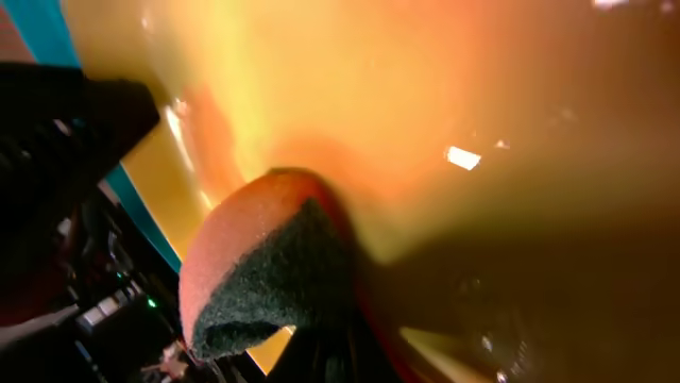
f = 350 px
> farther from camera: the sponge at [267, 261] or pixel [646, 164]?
The sponge at [267, 261]
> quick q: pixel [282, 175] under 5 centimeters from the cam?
No
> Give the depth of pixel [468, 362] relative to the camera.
8.1 centimeters
